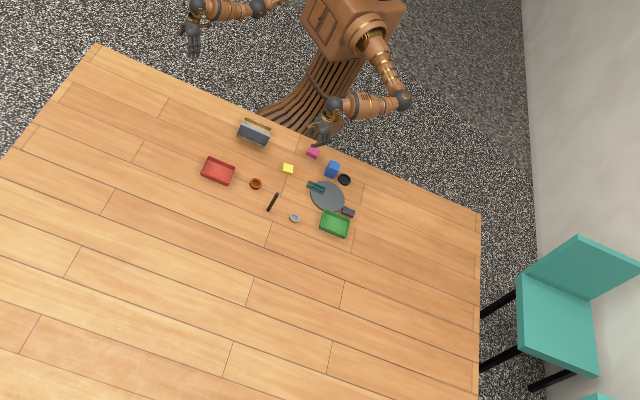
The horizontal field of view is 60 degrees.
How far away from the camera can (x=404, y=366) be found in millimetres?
2209

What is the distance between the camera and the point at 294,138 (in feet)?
8.755

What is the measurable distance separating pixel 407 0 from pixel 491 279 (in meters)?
2.957

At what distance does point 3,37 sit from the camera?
3.278m

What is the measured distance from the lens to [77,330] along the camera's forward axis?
1813mm

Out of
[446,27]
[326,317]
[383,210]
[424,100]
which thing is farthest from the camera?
[446,27]

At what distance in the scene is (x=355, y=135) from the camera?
3985 millimetres

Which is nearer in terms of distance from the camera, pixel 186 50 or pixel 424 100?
pixel 186 50

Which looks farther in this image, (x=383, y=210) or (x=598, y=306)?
(x=598, y=306)

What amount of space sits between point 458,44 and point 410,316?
361.5 cm

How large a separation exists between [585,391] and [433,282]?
1326mm

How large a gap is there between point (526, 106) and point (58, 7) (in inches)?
154.79

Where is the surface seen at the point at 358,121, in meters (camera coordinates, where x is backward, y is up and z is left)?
(-4.082, 0.582, -0.285)

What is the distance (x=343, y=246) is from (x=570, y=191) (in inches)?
90.72

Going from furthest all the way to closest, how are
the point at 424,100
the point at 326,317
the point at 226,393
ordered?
the point at 424,100, the point at 326,317, the point at 226,393

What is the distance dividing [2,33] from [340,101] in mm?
2276

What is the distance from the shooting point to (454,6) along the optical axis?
5.615 m

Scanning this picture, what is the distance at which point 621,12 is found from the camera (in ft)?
13.990

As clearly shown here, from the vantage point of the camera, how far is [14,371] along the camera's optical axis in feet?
5.513

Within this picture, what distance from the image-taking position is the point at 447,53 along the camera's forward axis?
5.071 metres

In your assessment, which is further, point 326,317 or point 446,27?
point 446,27

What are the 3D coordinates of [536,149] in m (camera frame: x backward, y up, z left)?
(-4.641, 0.426, -1.825)

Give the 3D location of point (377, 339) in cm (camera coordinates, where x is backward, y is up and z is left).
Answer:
(-223.0, -56.5, -23.3)
